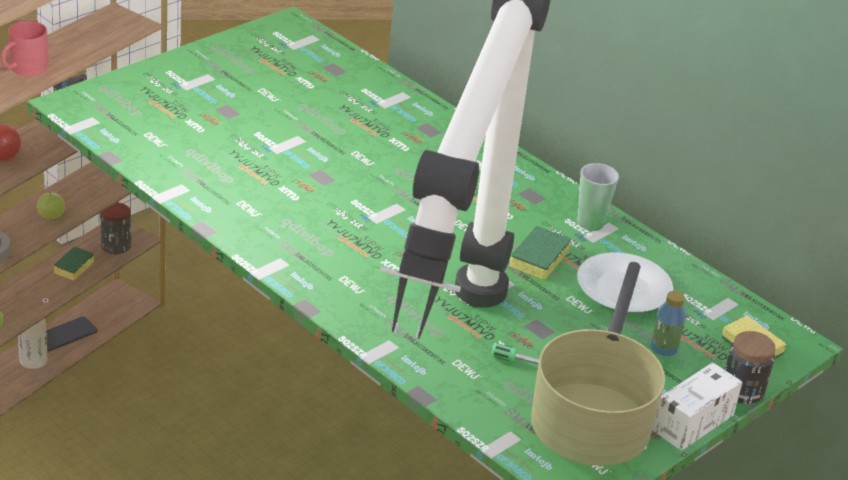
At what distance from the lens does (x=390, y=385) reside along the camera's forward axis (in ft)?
9.23

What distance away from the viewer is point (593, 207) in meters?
3.17

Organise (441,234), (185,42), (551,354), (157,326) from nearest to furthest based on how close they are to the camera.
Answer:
(441,234) < (551,354) < (157,326) < (185,42)

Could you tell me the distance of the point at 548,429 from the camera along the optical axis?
8.842ft

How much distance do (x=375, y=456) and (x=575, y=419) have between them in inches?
56.28

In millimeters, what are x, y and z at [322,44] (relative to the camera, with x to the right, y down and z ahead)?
(-217, -418, 3666)

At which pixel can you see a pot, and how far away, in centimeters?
(598, 385), 284.1 centimeters

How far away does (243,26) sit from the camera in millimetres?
3696

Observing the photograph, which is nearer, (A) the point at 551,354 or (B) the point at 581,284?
(A) the point at 551,354

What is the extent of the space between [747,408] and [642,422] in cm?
26.0

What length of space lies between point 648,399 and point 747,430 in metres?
1.00

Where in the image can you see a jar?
(751, 364)

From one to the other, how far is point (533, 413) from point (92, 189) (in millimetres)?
1678

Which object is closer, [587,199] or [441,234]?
[441,234]

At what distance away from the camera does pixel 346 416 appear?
4.11 metres

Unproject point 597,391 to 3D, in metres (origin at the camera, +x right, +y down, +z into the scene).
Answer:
(0.286, 0.250, 2.828)

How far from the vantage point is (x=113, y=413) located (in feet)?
13.27

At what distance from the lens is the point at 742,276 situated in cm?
355.1

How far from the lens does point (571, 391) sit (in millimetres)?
2822
